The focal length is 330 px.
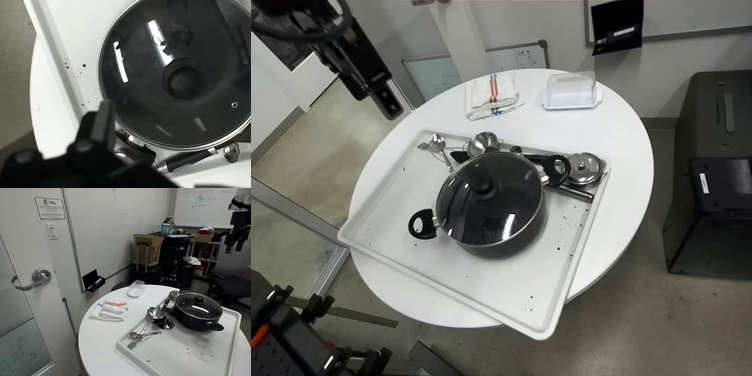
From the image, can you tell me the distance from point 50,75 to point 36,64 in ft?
0.109

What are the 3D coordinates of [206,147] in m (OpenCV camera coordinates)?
(0.121, 0.079, 0.495)

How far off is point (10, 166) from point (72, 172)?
0.065 feet

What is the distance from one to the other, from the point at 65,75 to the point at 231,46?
0.982 feet

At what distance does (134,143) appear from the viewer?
1.849ft

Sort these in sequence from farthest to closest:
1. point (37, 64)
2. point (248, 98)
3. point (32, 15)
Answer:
1. point (37, 64)
2. point (32, 15)
3. point (248, 98)

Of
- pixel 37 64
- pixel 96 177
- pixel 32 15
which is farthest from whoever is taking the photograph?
pixel 37 64

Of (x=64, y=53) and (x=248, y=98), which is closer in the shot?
(x=248, y=98)

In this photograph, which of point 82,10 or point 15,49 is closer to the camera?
point 82,10

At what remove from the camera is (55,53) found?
0.594 metres

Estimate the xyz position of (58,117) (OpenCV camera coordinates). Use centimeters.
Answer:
(-12.9, 4.6, 65.0)

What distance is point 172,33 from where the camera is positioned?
1.586 ft

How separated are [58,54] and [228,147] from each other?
0.358m

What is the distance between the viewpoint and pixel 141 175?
0.095 meters

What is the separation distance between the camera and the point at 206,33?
1.573 ft

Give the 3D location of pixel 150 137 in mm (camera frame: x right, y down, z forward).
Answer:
(38, 66, 506)

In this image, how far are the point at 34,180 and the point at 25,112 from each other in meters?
1.437

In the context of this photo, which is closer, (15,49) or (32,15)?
(32,15)

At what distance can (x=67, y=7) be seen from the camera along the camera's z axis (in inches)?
22.62

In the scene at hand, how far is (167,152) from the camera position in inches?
24.59

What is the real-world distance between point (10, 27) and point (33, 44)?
4.47 inches

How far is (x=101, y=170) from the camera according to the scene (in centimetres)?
10.5

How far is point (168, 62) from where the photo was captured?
19.28 inches
